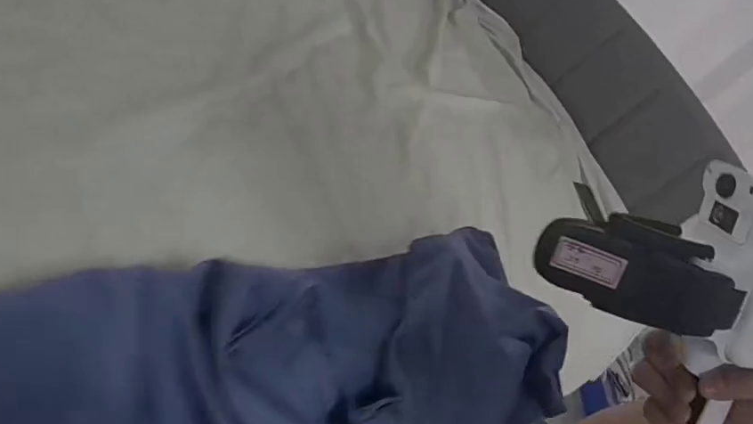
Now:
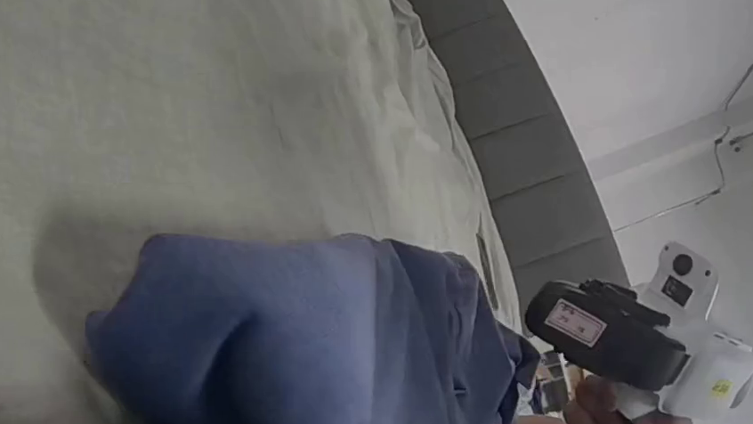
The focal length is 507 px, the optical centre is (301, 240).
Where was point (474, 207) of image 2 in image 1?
[568, 154]
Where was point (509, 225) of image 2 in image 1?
[615, 162]
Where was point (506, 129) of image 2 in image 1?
[584, 59]
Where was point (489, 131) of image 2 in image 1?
[568, 67]
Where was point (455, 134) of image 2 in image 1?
[529, 81]
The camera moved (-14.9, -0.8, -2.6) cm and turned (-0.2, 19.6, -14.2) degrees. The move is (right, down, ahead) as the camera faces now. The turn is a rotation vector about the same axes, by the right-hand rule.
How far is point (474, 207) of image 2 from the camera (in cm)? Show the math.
Same point in image 1: (568, 154)
Lens distortion: too large to triangulate
Depth by eye ≈ 101.2 cm
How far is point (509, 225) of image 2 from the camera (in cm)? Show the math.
Same point in image 1: (615, 162)
Lens distortion: too large to triangulate
Depth by eye ≈ 108.8 cm
